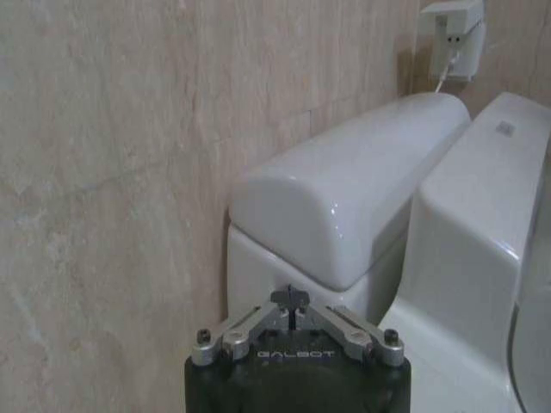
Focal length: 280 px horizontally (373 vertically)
**Question:** Depth estimate for the spot at pixel (x=494, y=285), please. Give it in centimetres. Just the number.
**Answer:** 17.1

**Question:** Estimate, in the real 3D scene, the distance from the spot at pixel (x=435, y=364) to the spot at pixel (x=20, y=114). Give it in centimetres. Just the number.
**Answer:** 30.7

**Question:** Estimate depth: the spot at pixel (x=435, y=364). Give it in centimetres. Just the number.
**Answer:** 18.0

**Question:** depth from camera for the spot at pixel (x=20, y=114)
Give it in centimetres. Just the number.
**Answer:** 19.2

**Question:** Tell me: the spot at pixel (x=157, y=396) or the spot at pixel (x=107, y=268), which is nearer the camera?
**Answer:** spot at pixel (x=107, y=268)

**Question:** Camera-wise, the spot at pixel (x=530, y=354) or the spot at pixel (x=431, y=90), which is closer?
**Answer:** spot at pixel (x=530, y=354)

**Question:** How far does the spot at pixel (x=157, y=396) sit from the spot at pixel (x=431, y=90)? Give it in centimetres. Just the number.
**Answer:** 78.3

